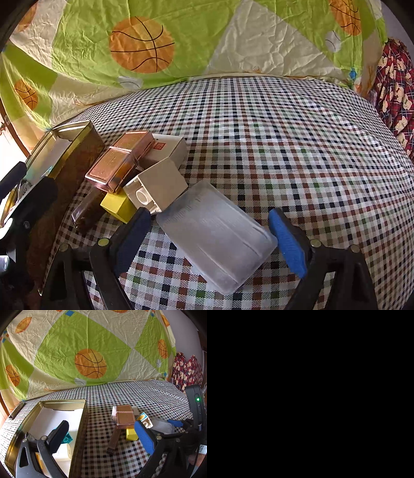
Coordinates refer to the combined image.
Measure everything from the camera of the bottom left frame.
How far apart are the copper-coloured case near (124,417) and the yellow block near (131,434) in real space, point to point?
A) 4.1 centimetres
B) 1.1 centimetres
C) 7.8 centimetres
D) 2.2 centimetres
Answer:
A
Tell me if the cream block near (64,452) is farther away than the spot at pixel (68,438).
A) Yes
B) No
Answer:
B
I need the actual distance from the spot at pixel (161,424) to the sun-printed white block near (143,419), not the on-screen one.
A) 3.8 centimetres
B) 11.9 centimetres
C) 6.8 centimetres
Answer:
C
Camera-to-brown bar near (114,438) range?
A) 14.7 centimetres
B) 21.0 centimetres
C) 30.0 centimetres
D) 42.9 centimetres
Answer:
A
